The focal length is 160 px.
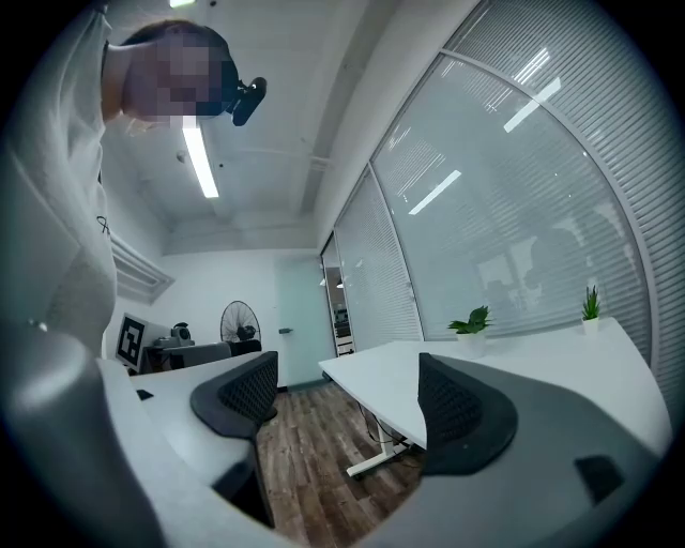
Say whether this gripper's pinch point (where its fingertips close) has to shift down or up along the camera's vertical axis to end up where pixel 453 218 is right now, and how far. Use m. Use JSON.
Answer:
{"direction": "up", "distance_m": 0.340}

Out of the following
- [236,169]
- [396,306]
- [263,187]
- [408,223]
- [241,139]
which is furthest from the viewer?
[263,187]

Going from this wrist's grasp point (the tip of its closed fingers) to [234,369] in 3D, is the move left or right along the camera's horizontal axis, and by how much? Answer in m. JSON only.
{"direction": "left", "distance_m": 0.043}

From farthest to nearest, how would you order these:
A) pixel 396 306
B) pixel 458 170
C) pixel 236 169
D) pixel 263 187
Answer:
1. pixel 263 187
2. pixel 236 169
3. pixel 396 306
4. pixel 458 170

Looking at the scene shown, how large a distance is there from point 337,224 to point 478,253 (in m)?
1.78

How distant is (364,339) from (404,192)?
4.493 ft

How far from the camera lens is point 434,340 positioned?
33.18 inches

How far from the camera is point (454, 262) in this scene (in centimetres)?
72.0

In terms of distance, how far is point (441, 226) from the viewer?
0.77 meters

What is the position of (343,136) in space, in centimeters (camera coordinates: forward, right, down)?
(171.4, -3.3, -181.3)

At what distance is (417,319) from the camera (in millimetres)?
935

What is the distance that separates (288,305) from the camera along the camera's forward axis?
2493 mm

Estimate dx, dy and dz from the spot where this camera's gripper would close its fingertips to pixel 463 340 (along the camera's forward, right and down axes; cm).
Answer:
(34.6, 40.3, 16.2)

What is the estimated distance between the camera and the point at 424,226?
2.863 ft

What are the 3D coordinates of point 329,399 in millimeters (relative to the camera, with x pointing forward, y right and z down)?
(1772, -210, 1567)

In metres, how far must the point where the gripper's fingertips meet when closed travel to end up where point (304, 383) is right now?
2.69

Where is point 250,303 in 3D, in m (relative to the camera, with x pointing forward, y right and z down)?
(2.302, -1.471, 0.417)

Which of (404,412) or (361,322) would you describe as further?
(361,322)

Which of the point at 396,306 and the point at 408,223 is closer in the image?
the point at 408,223

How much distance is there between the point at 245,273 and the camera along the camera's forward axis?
2420 millimetres

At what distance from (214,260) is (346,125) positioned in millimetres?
2826

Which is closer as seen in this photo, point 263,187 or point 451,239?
point 451,239

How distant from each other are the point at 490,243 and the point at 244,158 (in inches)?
113.54

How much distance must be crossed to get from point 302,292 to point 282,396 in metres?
1.64

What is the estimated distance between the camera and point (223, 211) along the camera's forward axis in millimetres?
2411

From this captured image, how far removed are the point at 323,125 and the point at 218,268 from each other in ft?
8.79

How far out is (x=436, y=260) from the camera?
2.698 ft
